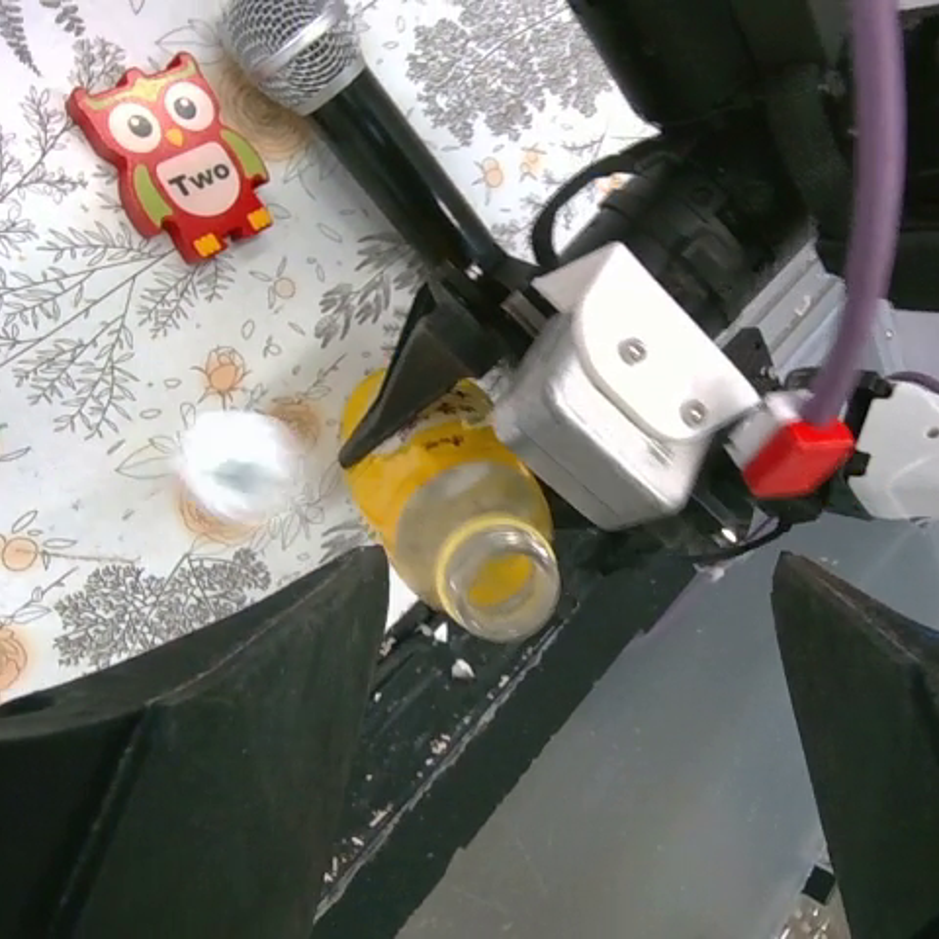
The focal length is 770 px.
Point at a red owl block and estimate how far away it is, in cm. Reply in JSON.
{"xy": [192, 175], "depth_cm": 30.0}
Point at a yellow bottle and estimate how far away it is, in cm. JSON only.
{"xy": [456, 509], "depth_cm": 20.2}
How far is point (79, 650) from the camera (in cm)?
30.8
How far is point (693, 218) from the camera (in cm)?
22.9
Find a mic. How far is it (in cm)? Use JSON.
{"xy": [296, 47], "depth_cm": 29.5}
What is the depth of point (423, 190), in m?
0.35
